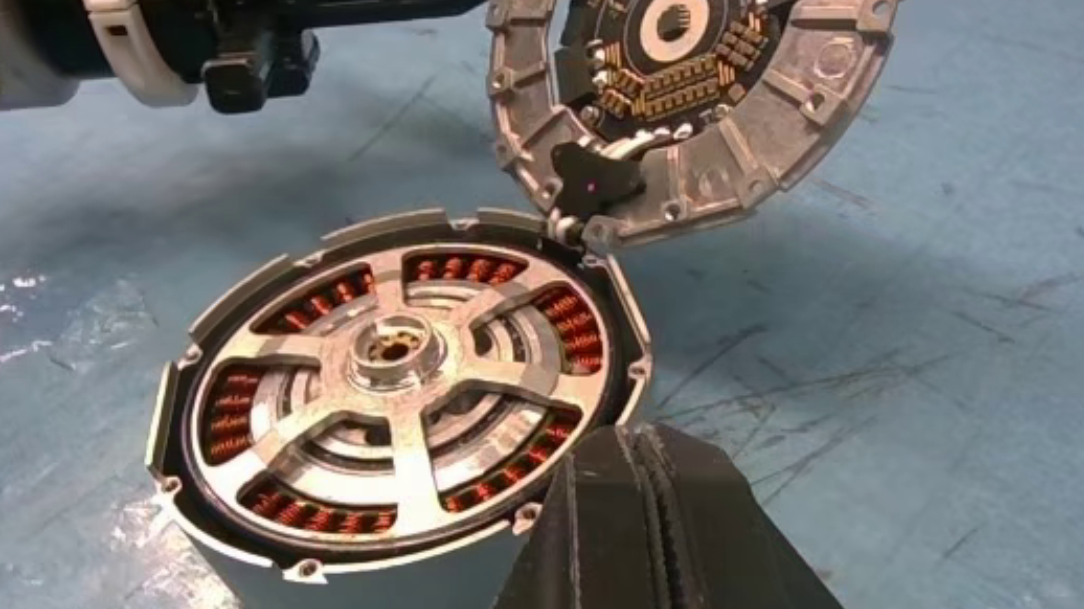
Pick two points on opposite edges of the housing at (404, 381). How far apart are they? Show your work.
Physical size ≈ 9.7 cm
Edge pixels: (242, 602), (528, 214)
Size in the image = √((528 - 242)² + (602 - 214)²) = 482 px
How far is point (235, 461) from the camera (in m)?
0.15
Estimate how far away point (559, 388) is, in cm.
15.0
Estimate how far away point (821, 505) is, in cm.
15.8
